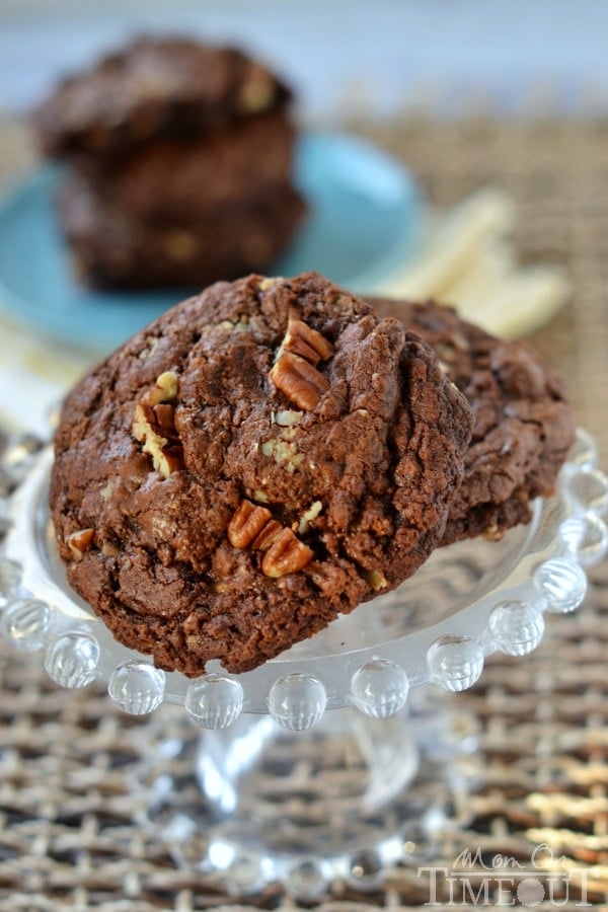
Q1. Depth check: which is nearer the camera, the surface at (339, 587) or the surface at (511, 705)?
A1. surface at (339, 587)

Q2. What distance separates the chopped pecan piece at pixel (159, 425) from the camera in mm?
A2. 332

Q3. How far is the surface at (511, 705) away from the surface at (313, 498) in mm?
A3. 123

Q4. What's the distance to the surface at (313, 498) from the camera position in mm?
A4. 319

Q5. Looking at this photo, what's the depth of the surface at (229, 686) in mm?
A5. 320

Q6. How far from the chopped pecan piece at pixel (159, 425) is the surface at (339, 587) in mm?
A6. 49

